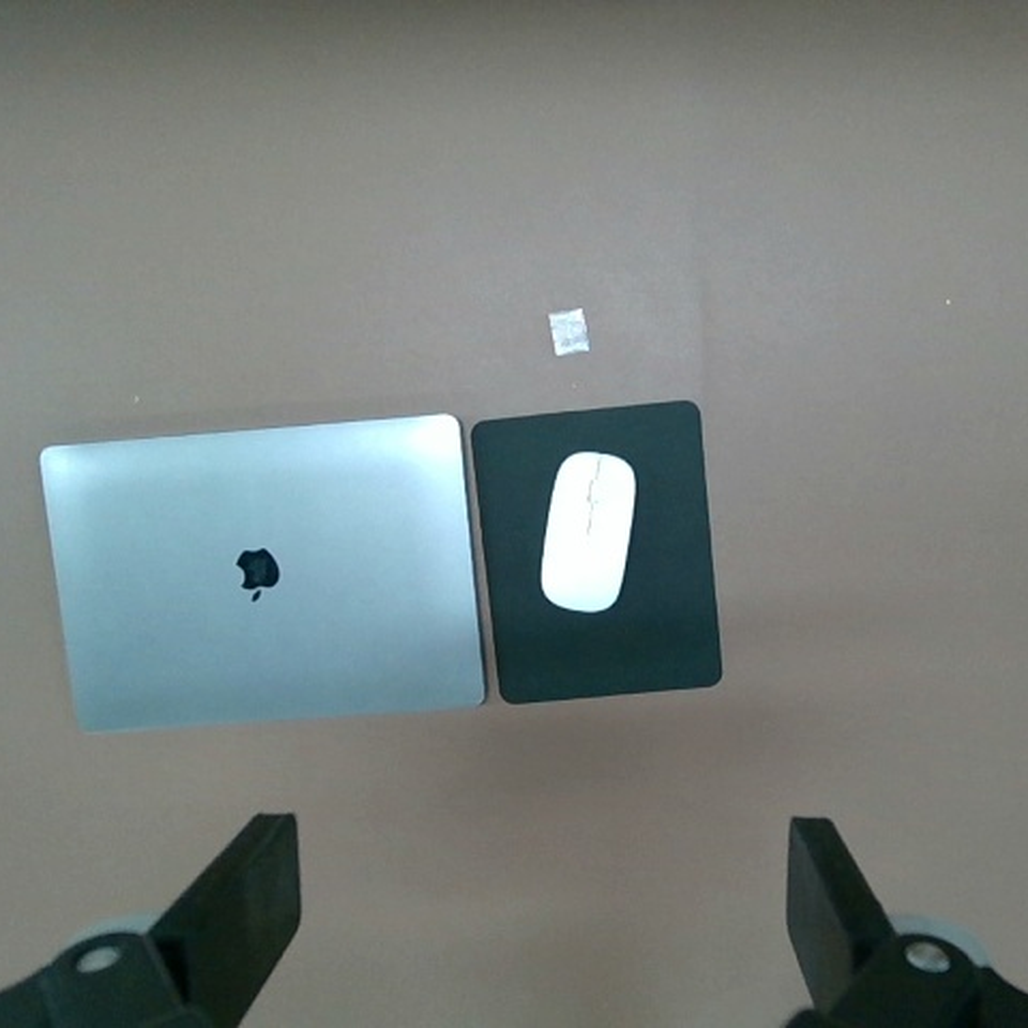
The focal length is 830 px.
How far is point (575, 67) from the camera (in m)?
0.558
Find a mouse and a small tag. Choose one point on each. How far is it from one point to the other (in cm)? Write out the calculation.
Mouse: pixel (592, 534), depth ≈ 58.7 cm
Small tag: pixel (572, 330), depth ≈ 57.7 cm
Gap across the image ≈ 14.2 cm
Depth gap = 58.7 - 57.7 = 1.0 cm
Straight-line distance = sqrt(gap across the image^2 + depth gap^2) = sqrt(14.2^2 + 1.0^2) = 14.2 cm
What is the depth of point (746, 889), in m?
0.619
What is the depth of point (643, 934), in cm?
62.4
